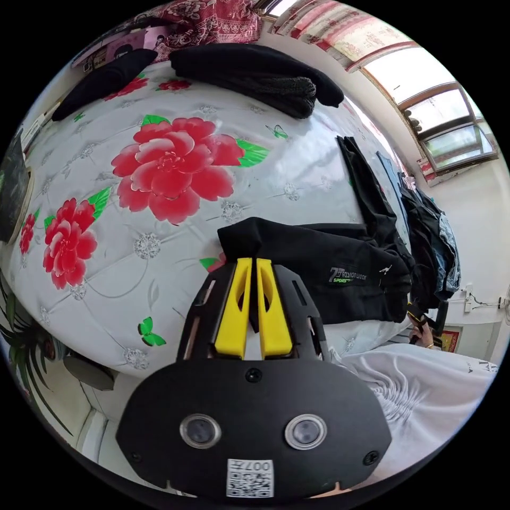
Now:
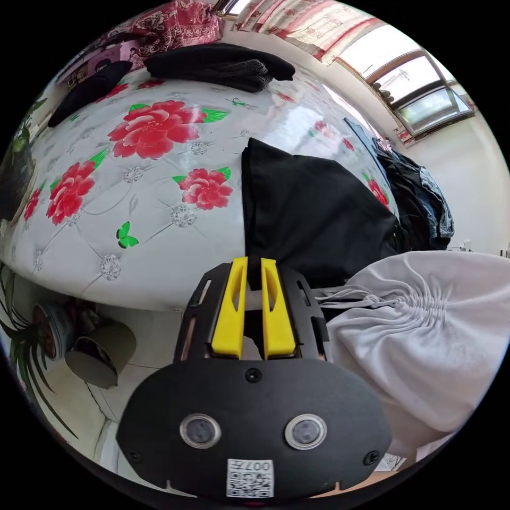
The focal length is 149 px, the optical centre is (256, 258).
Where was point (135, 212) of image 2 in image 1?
[156, 306]
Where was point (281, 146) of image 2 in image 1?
[323, 207]
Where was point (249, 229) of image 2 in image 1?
hidden
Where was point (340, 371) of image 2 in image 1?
on the gripper
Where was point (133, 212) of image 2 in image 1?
[154, 305]
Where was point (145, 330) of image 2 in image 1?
hidden
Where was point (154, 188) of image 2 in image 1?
[178, 275]
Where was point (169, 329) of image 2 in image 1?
hidden
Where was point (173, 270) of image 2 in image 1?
hidden
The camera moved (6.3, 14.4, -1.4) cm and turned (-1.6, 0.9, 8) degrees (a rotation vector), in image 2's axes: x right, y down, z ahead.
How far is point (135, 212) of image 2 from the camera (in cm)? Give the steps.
Match in image 1: (156, 306)
Lens distortion: too large to triangulate
Estimated depth ~ 17.5 cm
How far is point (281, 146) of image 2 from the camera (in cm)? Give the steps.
Match in image 1: (323, 207)
Lens distortion: too large to triangulate
Estimated depth ~ 31.4 cm
